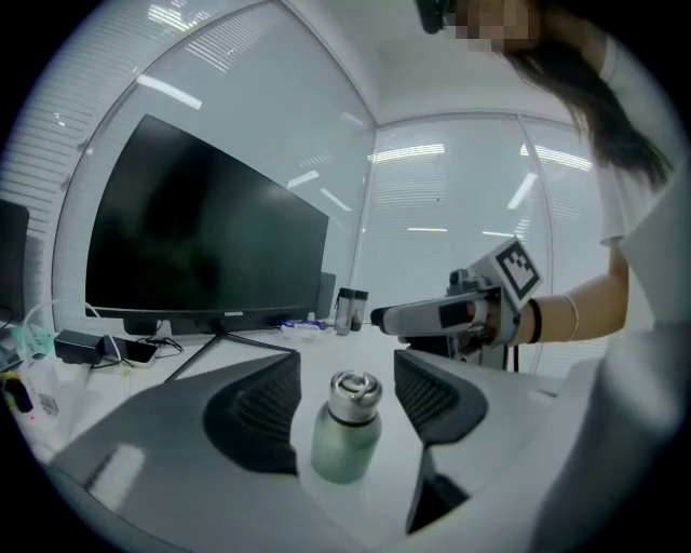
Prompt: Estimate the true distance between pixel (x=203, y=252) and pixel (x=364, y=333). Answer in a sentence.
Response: The estimated distance from pixel (x=364, y=333) to pixel (x=203, y=252) is 686 millimetres.

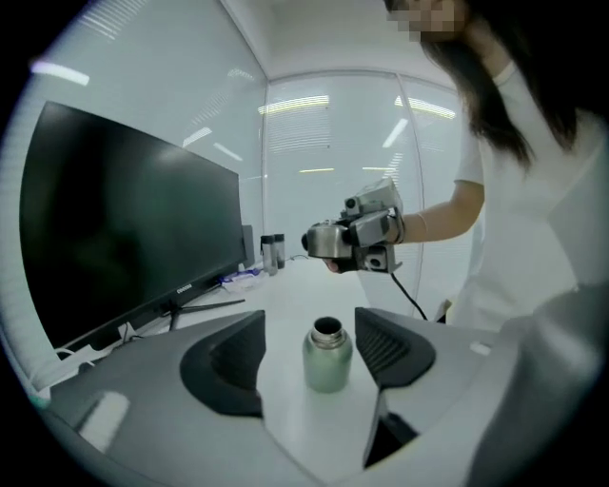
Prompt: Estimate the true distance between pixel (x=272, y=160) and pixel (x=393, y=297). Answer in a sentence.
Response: The estimated distance from pixel (x=393, y=297) to pixel (x=272, y=160) is 1339 millimetres.

